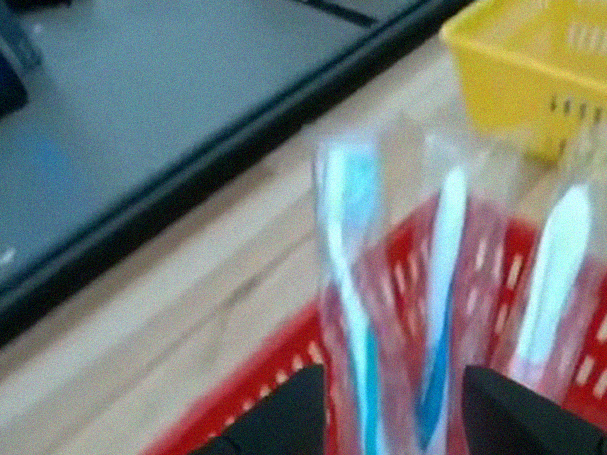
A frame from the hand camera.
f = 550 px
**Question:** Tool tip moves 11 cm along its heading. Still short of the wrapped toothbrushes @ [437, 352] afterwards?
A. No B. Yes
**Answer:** A

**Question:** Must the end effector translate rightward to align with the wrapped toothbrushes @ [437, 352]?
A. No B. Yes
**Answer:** B

